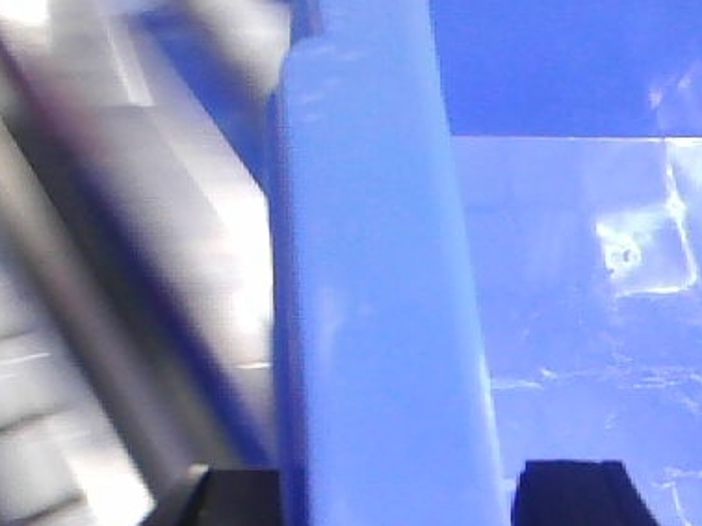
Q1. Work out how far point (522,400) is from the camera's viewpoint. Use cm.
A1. 29.3 cm

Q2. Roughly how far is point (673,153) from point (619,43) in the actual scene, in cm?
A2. 6.3 cm

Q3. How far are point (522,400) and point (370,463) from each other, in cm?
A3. 20.8 cm

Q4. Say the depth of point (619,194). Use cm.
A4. 32.8 cm

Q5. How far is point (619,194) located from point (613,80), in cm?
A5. 4.4 cm

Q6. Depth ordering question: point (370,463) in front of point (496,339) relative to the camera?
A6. Yep

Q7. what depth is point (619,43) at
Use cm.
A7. 29.0 cm

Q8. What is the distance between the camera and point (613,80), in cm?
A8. 30.6 cm

